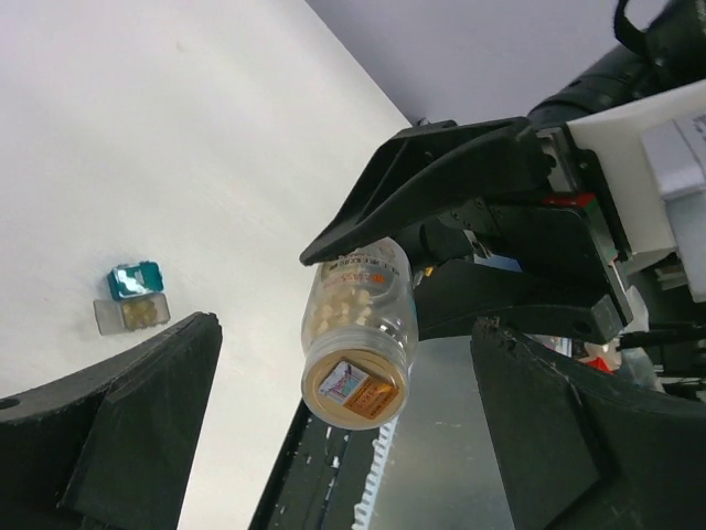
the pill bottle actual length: 8cm.
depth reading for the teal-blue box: 37cm.
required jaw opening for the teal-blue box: 3cm.
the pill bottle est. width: 5cm.
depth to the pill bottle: 16cm.
